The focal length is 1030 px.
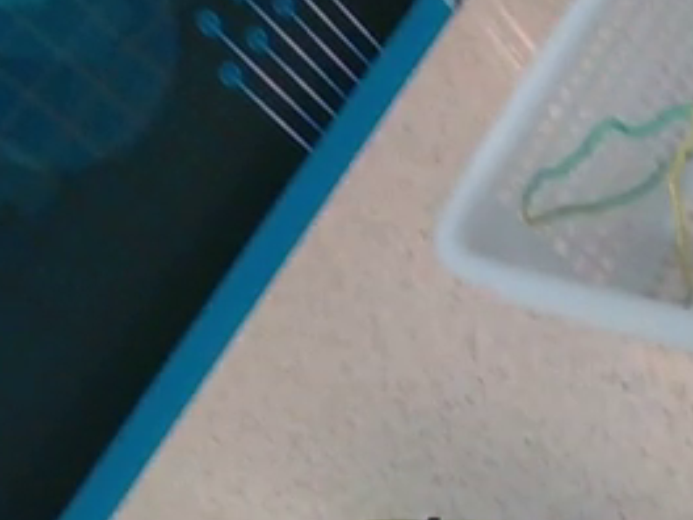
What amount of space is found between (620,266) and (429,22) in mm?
414

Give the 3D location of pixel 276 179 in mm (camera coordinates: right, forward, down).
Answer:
(-55, 835, -65)

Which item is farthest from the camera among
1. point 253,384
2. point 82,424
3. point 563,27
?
point 82,424

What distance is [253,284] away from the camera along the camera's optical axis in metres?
0.787

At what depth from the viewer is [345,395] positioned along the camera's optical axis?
2.052 feet

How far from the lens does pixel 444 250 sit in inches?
18.37

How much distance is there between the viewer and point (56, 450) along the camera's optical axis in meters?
0.764

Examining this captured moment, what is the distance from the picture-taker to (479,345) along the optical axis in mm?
573

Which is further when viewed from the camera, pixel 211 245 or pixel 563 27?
pixel 211 245

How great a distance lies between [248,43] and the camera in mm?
801

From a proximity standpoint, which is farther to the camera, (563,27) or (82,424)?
(82,424)

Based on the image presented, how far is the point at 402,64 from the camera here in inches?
33.38

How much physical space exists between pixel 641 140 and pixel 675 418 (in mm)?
148

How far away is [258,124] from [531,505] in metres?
0.429

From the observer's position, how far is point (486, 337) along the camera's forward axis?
0.573 m

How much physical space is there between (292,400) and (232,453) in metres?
0.052

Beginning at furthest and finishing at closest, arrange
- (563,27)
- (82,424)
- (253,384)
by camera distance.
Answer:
(82,424)
(253,384)
(563,27)

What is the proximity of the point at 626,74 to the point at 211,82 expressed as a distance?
36.9cm

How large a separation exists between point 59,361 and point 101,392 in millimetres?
42

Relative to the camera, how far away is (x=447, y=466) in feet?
1.759

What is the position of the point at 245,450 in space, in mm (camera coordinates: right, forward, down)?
(-62, 657, 118)

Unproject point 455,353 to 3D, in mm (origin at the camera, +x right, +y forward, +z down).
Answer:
(62, 582, 52)
